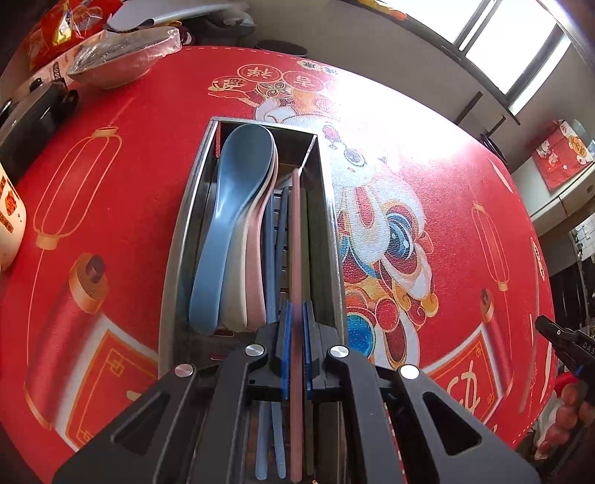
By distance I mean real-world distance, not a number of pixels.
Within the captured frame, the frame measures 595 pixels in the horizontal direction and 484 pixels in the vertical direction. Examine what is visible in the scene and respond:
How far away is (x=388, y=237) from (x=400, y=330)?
0.086 metres

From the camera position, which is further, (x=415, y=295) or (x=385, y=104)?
(x=385, y=104)

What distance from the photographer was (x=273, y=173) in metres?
0.157

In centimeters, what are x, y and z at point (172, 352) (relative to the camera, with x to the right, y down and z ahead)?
(-5.8, 4.9, 8.9)

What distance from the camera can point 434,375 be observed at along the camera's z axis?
15.6cm

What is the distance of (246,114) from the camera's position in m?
0.228

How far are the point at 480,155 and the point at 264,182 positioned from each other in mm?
619

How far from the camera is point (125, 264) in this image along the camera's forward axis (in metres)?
0.132

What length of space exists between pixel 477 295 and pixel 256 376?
27.6cm

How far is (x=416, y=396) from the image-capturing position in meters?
0.050

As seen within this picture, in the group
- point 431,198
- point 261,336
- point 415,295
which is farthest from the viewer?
point 431,198

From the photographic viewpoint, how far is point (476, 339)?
0.604ft

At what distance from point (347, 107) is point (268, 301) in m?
0.304

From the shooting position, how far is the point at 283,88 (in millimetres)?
275

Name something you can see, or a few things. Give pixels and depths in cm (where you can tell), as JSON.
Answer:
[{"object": "metal utensil box", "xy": [185, 223], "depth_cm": 11.6}, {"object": "plastic-wrapped bowl", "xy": [123, 56]}, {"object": "white bottle", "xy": [9, 220]}, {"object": "red snack bag", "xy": [63, 26]}, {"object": "pink chopstick", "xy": [295, 231], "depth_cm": 15.1}]

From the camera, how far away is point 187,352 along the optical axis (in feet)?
0.384

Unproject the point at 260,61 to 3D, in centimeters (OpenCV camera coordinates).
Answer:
(-6.4, -33.4, 30.9)

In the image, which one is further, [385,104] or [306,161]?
[385,104]
